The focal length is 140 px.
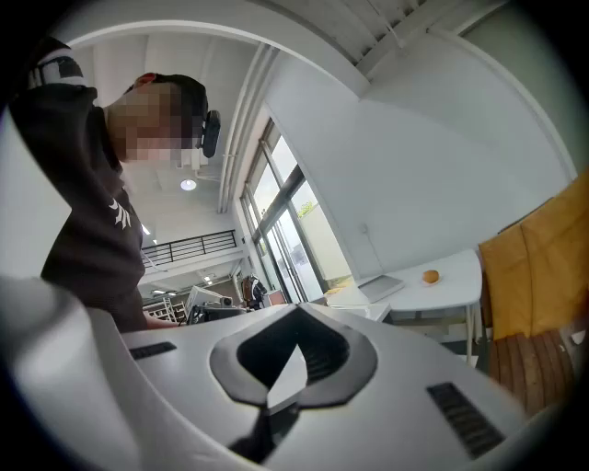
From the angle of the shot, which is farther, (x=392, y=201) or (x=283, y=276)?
(x=283, y=276)

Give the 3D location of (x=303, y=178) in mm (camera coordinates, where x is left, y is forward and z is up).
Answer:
(-102, 2325, 965)

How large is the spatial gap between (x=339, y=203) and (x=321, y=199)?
0.861 feet

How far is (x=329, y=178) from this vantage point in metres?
1.592

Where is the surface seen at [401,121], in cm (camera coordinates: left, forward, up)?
(-89.9, 82.1, 95.9)

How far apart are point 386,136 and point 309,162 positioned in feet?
3.394

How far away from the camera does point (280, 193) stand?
283.2 cm

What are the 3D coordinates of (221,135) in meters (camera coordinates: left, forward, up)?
(2.195, 3.197, 2.809)

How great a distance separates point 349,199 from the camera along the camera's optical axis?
4.740ft

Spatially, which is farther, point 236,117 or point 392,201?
point 236,117

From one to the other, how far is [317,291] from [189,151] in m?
4.935

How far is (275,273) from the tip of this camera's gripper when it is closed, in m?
3.966

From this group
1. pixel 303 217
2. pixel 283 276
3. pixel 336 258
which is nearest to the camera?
pixel 336 258

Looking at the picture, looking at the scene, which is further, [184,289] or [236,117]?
[184,289]

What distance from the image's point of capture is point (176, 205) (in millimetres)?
4472

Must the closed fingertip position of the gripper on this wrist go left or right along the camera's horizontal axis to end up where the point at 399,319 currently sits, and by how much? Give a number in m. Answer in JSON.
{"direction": "right", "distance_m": 0.500}

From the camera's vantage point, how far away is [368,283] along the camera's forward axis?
1080 millimetres

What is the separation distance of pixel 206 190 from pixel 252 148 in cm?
314.0

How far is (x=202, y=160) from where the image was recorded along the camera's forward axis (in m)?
3.440

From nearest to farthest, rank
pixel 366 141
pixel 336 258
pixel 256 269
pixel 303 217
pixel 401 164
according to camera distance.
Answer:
pixel 401 164 → pixel 366 141 → pixel 336 258 → pixel 303 217 → pixel 256 269

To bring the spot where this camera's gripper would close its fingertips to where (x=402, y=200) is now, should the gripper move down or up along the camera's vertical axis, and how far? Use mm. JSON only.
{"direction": "up", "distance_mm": 339}

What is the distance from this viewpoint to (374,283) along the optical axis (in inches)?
40.04

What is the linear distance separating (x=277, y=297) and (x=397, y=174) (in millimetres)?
3831

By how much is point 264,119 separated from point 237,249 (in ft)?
14.873

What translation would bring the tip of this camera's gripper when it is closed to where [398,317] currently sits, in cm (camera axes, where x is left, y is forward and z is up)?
(-49.6, 40.7, -35.8)

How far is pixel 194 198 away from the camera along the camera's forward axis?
4.960 m

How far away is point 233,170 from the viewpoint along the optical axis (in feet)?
13.384
